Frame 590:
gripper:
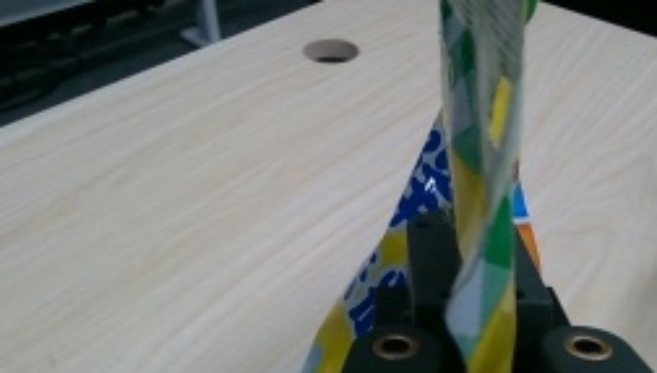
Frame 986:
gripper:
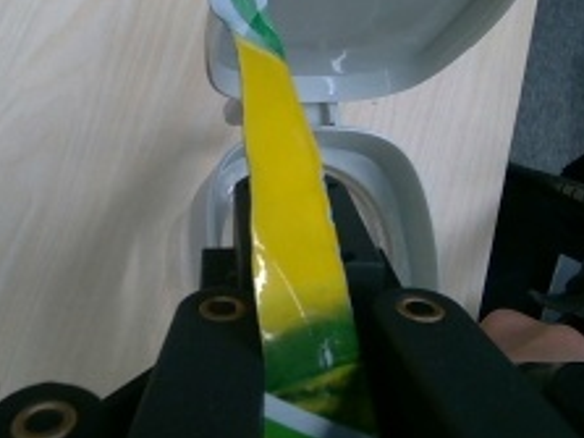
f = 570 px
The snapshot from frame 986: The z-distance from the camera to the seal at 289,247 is 79 mm.
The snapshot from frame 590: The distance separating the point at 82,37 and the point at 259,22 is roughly 624 mm.
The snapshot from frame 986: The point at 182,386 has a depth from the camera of 61 mm.
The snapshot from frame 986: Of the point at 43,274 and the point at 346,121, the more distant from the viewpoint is the point at 346,121.
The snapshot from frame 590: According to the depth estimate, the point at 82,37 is 2161 mm from the camera.
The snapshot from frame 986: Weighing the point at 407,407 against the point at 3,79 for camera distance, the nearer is the point at 407,407.
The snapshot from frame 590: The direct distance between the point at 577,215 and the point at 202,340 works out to 233 mm.
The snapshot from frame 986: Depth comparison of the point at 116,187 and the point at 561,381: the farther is the point at 116,187.
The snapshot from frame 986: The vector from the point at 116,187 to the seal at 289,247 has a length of 204 mm.
